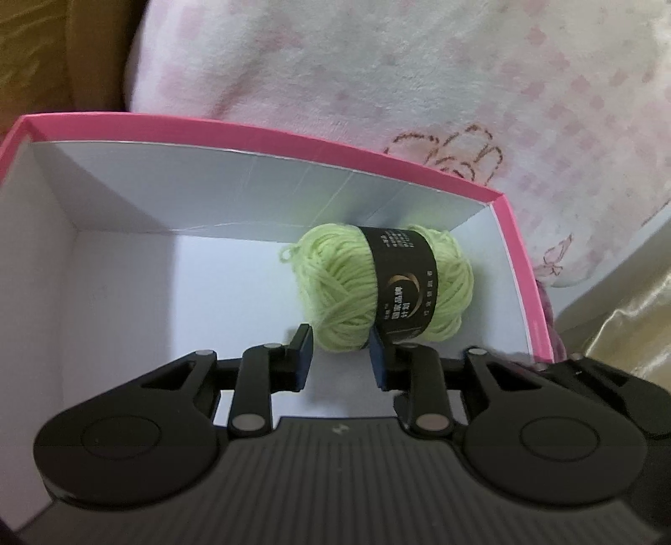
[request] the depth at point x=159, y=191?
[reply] 143 mm
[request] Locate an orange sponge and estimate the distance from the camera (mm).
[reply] not in this picture
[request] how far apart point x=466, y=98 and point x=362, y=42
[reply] 64 mm
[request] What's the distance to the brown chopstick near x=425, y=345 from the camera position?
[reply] brown chopstick not visible
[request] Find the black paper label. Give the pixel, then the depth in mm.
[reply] x=400, y=278, 167 mm
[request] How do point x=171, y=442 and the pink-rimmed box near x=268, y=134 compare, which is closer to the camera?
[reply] point x=171, y=442
